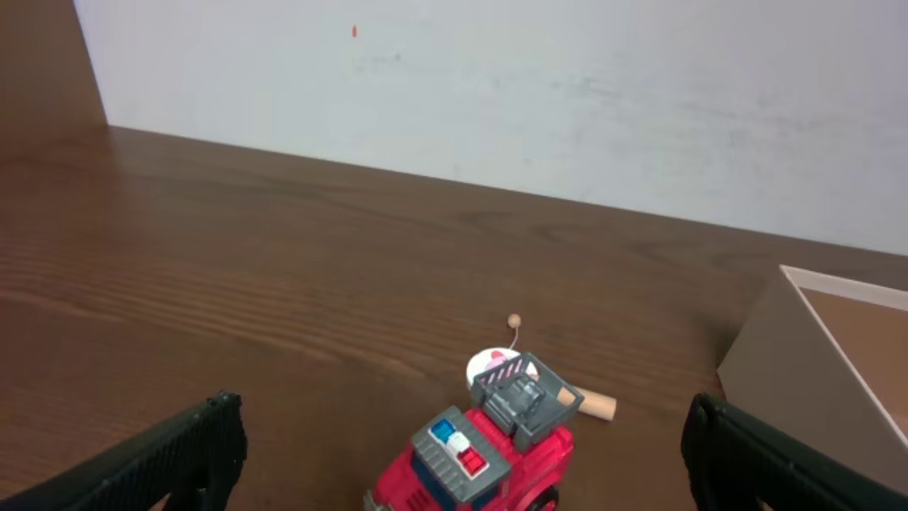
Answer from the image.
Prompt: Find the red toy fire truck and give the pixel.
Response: <475, 457>

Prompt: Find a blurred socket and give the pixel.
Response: Not visible

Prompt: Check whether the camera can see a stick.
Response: Yes

